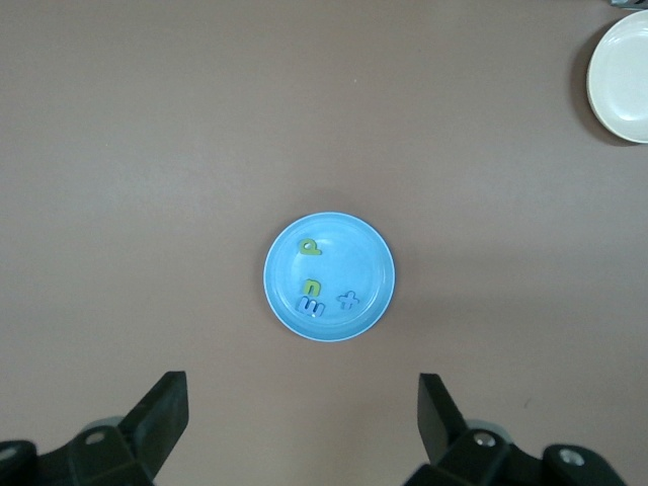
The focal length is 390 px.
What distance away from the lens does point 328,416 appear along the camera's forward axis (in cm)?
64.2

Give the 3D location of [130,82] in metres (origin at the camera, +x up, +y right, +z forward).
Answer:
(0.248, -0.296, 0.585)

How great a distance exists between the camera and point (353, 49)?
0.60 meters

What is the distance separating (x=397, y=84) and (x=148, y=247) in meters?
0.46

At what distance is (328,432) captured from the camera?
2.114 feet

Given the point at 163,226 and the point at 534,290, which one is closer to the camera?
the point at 163,226

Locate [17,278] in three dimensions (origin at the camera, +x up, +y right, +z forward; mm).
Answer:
(-48, -475, 597)

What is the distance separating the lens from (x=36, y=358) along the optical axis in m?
0.61

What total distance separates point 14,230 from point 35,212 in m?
0.04

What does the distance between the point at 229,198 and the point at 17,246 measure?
33.0cm

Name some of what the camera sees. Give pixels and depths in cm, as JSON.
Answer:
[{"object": "blue plate", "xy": [357, 253], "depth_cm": 61.7}, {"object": "cream-white plate", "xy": [624, 75], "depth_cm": 61.0}]

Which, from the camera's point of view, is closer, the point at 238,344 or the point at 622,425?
the point at 238,344

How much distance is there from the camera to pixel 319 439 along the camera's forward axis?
0.64 meters

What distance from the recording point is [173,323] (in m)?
0.62

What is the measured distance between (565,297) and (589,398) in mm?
184

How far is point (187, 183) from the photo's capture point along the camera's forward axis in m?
0.60

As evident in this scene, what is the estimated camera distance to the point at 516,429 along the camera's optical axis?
662 mm
